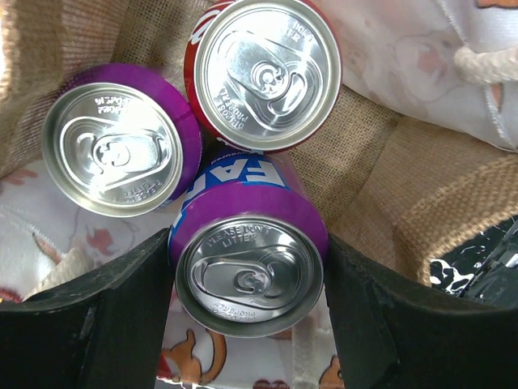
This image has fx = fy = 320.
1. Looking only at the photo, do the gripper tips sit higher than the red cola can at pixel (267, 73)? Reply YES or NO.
NO
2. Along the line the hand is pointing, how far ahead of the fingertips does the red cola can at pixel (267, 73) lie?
approx. 2.6 cm
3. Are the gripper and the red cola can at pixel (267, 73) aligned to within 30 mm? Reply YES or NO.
NO
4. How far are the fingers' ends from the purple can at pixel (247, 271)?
approx. 3.8 cm
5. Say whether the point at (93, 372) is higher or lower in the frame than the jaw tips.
lower
